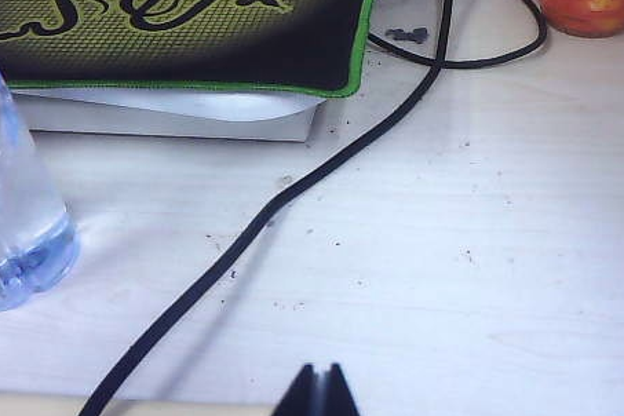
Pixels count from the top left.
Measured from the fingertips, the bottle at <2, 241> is 7.9 in away.
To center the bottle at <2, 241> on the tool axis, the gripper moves 5.5 in left and 3.4 in down.
